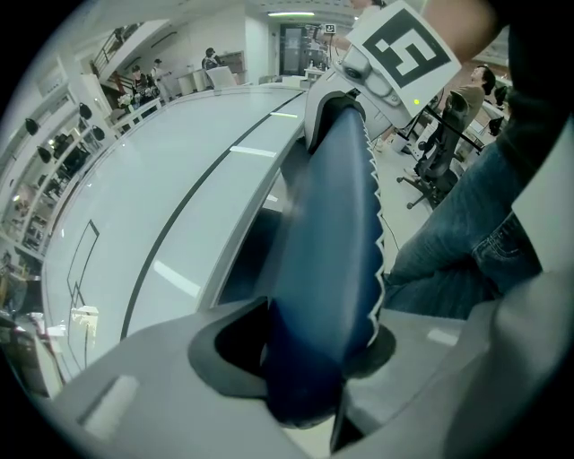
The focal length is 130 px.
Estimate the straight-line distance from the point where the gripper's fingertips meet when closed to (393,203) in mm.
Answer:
1477

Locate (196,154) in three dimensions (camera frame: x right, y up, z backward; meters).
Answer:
(-0.096, 0.080, -0.116)

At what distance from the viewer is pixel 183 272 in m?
0.066

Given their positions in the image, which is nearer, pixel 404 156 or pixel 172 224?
pixel 172 224

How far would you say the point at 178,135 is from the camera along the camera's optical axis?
0.141 metres

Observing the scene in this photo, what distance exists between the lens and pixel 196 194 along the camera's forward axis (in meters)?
0.092

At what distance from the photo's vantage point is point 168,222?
80 millimetres

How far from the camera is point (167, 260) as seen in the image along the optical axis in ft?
0.225

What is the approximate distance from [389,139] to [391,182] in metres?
1.214

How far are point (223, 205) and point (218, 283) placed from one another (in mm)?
57

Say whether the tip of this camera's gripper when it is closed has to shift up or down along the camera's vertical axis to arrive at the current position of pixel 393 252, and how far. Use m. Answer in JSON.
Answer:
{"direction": "down", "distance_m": 0.121}

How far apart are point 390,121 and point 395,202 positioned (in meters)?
1.407

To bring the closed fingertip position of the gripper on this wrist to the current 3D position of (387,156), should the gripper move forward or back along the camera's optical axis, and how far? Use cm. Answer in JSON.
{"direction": "forward", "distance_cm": 138.6}

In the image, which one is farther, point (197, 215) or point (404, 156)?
point (404, 156)

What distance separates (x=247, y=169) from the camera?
10.5cm

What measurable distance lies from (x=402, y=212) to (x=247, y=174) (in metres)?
1.513

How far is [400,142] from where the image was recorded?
4.873 feet

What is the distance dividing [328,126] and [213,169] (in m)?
0.159

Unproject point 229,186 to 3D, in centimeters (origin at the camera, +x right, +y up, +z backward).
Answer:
(-4.5, 3.3, -9.6)

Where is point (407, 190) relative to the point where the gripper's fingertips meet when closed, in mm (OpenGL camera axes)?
(1368, 509, -1112)

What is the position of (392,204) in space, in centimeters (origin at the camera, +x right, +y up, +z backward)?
(101.2, 24.5, -111.0)

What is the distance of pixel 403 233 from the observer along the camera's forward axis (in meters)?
0.977

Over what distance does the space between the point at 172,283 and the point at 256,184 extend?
8.7 centimetres

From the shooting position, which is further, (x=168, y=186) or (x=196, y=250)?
(x=168, y=186)

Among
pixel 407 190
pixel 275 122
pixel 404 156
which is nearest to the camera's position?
pixel 275 122

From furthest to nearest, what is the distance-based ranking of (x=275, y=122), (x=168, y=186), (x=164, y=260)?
(x=275, y=122) > (x=168, y=186) > (x=164, y=260)

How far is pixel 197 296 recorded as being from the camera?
0.203 feet
